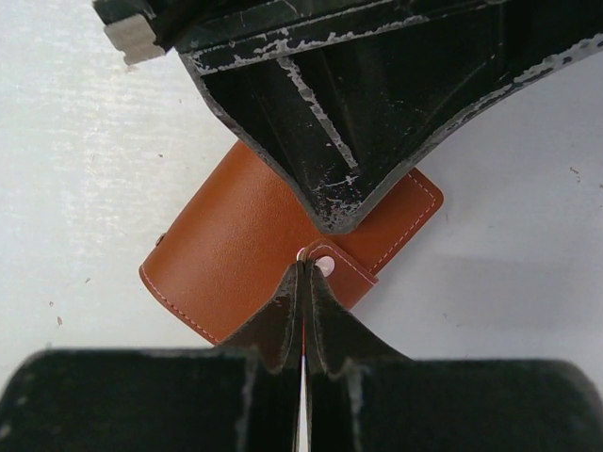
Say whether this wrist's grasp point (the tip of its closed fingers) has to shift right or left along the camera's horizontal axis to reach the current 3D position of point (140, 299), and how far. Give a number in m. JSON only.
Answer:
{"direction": "left", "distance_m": 0.074}

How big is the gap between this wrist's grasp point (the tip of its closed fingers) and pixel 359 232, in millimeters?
26

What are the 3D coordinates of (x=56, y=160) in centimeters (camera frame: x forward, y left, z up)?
(17.1, 10.3, 2.7)

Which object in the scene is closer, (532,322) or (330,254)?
(330,254)

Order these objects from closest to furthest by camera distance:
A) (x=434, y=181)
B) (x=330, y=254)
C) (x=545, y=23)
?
(x=545, y=23), (x=330, y=254), (x=434, y=181)

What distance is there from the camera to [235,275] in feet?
0.535

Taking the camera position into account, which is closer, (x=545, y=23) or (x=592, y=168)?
(x=545, y=23)

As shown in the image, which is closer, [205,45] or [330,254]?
[205,45]

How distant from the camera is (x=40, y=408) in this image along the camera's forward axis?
0.100ft

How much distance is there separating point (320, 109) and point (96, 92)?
0.114 m

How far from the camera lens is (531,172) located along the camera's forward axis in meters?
0.180

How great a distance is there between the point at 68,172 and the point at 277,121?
112 mm

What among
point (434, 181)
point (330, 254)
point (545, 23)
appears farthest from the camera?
point (434, 181)

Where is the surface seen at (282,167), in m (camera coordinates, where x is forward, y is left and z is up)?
(0.119, 0.006, 0.017)

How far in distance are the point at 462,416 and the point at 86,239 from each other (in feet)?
0.604

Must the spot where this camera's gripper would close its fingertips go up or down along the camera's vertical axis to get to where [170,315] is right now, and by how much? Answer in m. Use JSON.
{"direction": "down", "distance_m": 0.025}

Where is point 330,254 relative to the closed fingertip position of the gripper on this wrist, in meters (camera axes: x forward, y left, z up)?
(0.004, -0.010, 0.006)

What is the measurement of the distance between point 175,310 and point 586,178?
191mm

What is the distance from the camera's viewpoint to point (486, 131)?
17.5 cm

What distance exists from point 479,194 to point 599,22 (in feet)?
0.406

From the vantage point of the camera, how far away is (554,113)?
17.4 cm

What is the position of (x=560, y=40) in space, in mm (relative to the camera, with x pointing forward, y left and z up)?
(67, -44, 31)

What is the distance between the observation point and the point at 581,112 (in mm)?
174

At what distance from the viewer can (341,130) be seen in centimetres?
10.5

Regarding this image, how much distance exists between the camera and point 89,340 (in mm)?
191

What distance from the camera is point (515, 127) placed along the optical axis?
175mm

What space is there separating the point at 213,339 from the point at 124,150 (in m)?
0.088
